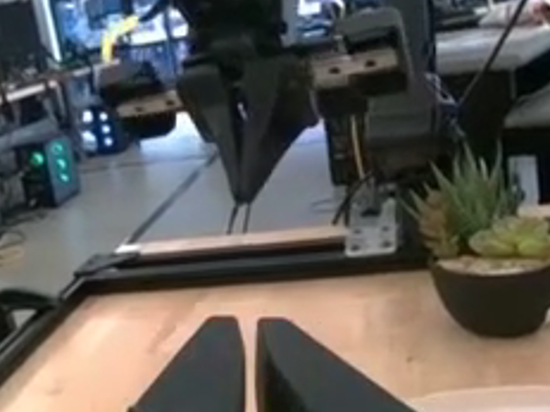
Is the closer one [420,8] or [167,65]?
[167,65]

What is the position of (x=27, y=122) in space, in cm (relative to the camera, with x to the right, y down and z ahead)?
(-170.4, -57.3, 514.2)

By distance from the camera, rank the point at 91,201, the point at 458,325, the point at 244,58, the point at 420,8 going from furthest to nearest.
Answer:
the point at 91,201
the point at 420,8
the point at 458,325
the point at 244,58

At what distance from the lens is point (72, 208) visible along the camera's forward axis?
478.8cm

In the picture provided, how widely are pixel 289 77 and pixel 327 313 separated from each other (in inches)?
11.96

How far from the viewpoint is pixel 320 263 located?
78.5 centimetres

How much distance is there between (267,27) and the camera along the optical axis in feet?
1.459

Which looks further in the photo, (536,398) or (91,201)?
(91,201)

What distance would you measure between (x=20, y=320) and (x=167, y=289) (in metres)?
0.158

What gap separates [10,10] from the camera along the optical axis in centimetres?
496.3

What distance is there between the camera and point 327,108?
477mm

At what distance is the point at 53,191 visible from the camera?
16.196ft

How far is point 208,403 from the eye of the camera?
0.077 m

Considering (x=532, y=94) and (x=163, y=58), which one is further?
(x=532, y=94)

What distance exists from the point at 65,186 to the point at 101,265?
4326mm

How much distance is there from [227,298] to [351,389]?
68.6 centimetres

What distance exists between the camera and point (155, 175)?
513.3 cm

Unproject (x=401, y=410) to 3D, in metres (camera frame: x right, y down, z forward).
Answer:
(0.012, 0.020, 0.076)

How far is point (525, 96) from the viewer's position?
1207 millimetres

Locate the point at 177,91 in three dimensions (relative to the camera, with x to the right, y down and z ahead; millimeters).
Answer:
(-59, -67, 455)

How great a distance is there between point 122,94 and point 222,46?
3.03 inches

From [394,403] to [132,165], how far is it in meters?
5.625

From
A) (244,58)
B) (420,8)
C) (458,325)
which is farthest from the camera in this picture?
(420,8)
